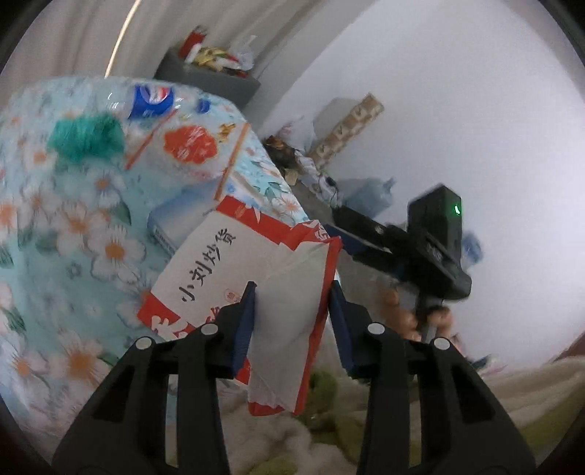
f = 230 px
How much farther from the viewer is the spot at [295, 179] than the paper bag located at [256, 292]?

4.6 ft

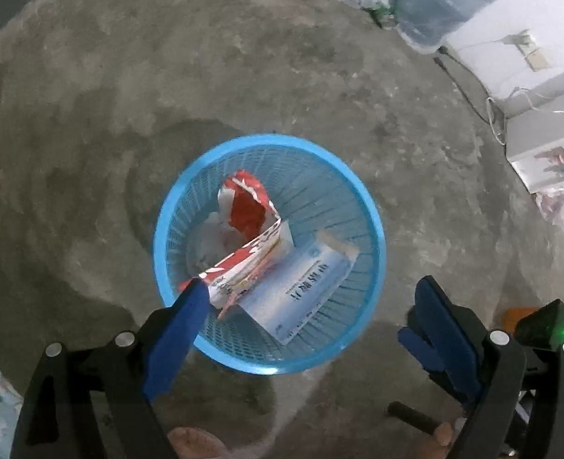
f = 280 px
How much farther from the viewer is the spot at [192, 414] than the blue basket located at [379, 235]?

0.4 ft

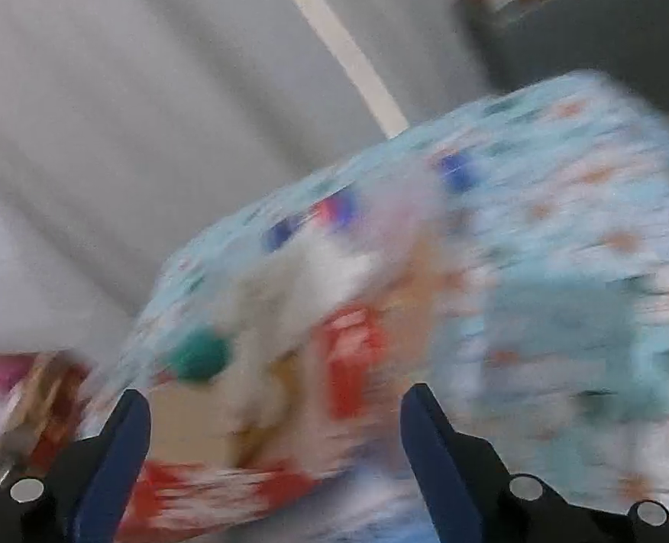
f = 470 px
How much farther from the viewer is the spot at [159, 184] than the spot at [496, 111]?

2.7 ft

